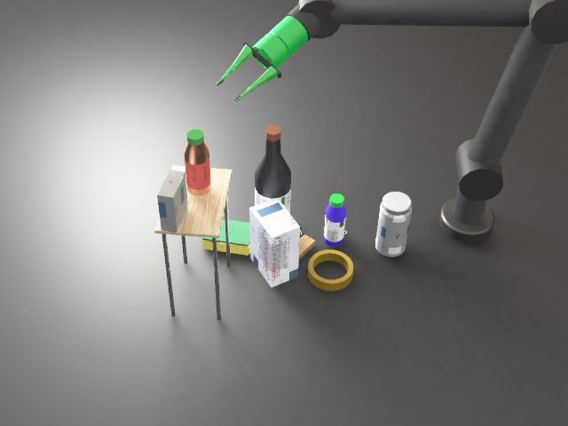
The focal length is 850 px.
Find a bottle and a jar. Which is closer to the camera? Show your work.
Bottle: pixel (197, 163), depth ≈ 153.7 cm
Jar: pixel (393, 224), depth ≈ 177.0 cm
Compare the depths: 153.7 < 177.0
Answer: bottle
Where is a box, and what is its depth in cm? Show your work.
Position in the image: (172, 201)
Edge pixels: (169, 169), (175, 231)
Size in the image = √((175 - 169)² + (231 - 169)²) = 62 px
Physical size ≈ 11.1 cm
Depth = focal length × physical size / size in the image = 850 × 11.1 / 62 = 152.2 cm
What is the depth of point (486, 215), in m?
1.90
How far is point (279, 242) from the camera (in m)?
1.69
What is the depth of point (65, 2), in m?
2.58
